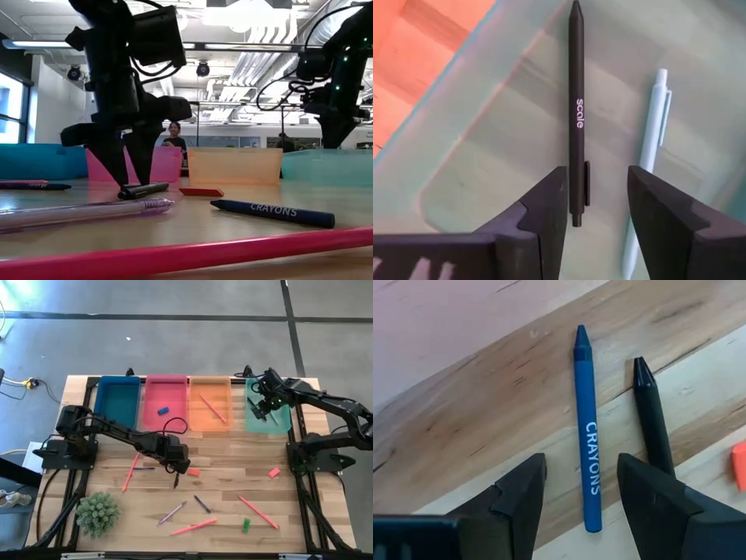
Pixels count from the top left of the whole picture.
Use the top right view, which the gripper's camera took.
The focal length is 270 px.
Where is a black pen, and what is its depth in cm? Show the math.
Position in the image: (577, 105)
Edges: (579, 2), (579, 226)
Size in the image = 226 - 2 = 224 px
Physical size ≈ 14.9 cm
Distance from the camera = focal length × physical size / size in the image = 270 × 14.9 / 224 = 18.0 cm
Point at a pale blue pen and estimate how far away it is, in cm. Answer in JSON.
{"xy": [650, 147], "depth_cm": 18.1}
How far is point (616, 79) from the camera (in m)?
0.18
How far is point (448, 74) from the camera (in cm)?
17.5
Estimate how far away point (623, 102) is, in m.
0.18
